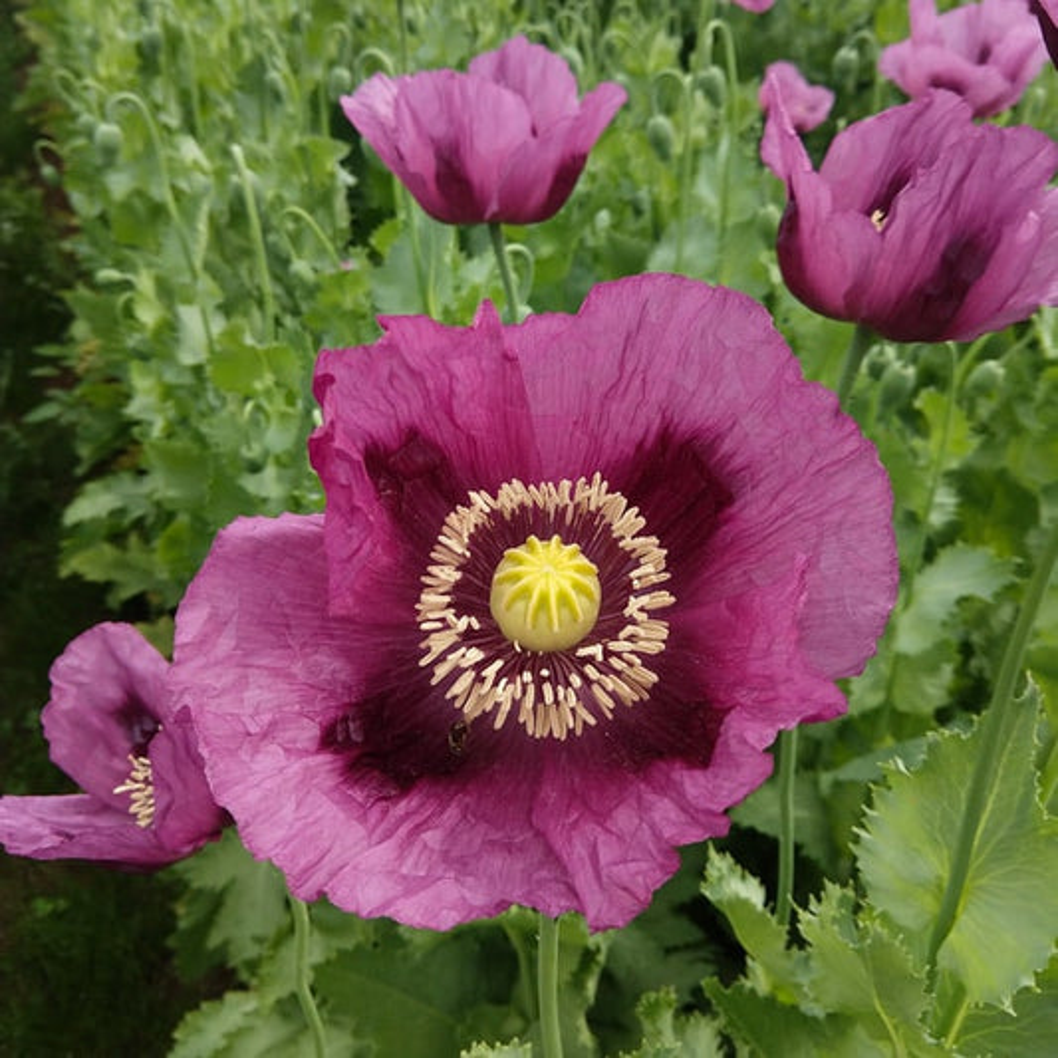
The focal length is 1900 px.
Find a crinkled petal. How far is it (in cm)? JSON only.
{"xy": [737, 439], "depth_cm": 27.9}
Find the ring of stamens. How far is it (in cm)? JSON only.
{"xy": [554, 671], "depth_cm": 28.9}
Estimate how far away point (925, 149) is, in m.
0.312
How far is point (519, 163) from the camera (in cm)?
39.4
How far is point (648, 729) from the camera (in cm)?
27.9
